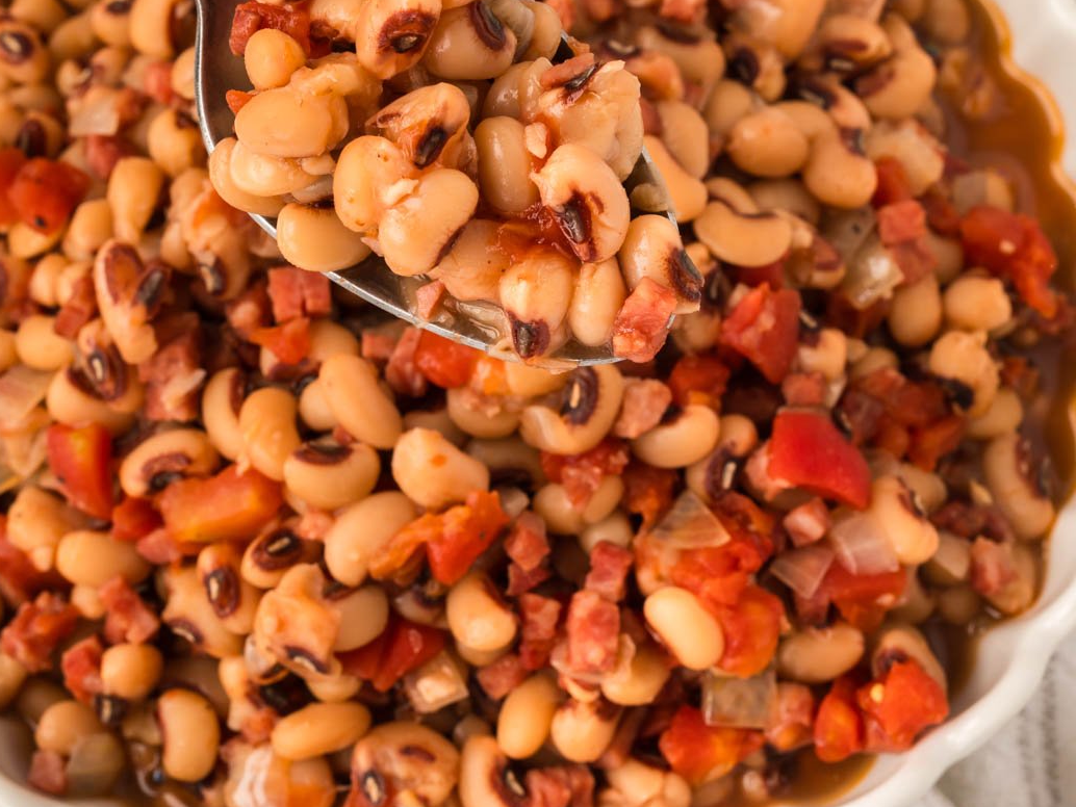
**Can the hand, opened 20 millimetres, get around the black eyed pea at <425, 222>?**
yep

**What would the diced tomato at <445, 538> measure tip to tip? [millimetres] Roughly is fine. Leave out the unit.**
19

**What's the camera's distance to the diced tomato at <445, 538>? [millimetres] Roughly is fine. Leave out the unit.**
328

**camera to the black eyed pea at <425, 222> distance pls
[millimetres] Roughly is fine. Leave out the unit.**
288

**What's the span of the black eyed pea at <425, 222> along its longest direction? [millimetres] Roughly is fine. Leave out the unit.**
14

